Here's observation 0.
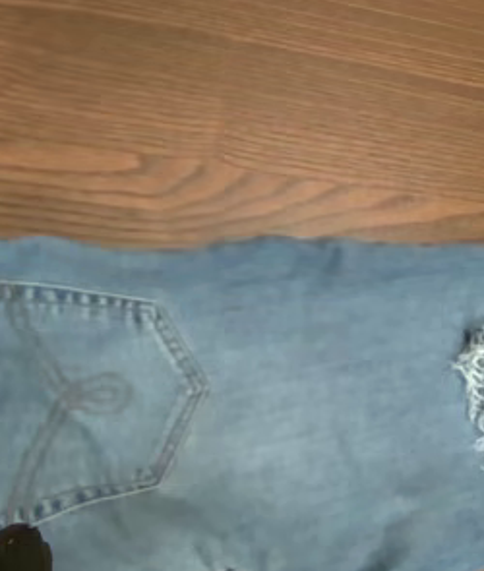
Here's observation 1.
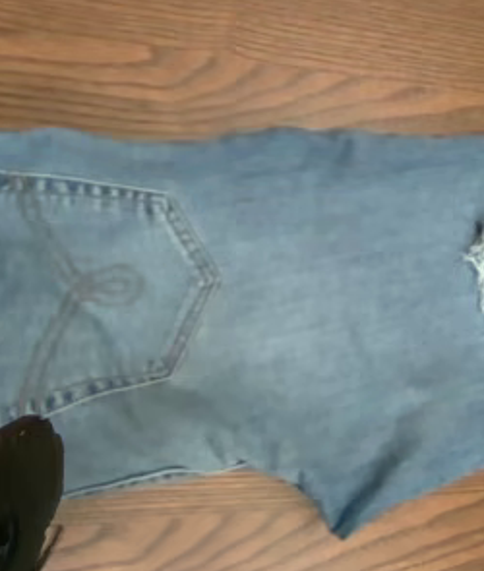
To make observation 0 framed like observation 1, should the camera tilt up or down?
down
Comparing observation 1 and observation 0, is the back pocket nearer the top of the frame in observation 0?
no
